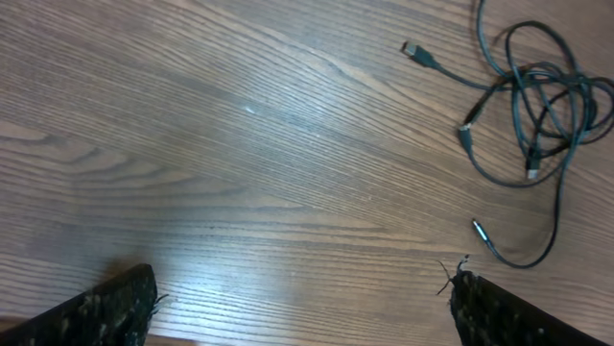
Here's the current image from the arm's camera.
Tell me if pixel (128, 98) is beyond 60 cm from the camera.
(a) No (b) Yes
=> a
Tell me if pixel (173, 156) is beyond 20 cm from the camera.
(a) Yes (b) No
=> a
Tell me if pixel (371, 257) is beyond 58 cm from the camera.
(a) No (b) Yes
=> a
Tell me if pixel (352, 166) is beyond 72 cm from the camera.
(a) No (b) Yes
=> a
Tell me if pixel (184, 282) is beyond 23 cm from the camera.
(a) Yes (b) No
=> a
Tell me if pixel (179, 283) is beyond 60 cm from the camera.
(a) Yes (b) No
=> b
